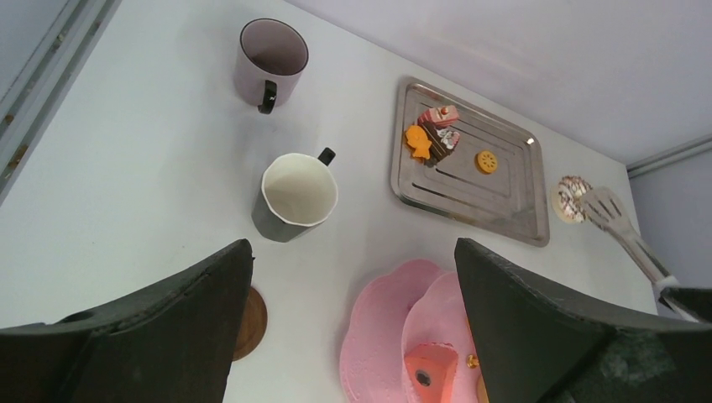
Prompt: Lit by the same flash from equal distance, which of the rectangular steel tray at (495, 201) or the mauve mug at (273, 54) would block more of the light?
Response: the rectangular steel tray

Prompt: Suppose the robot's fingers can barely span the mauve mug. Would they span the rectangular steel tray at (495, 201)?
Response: no

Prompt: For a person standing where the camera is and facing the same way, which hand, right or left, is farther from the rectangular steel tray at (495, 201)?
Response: left

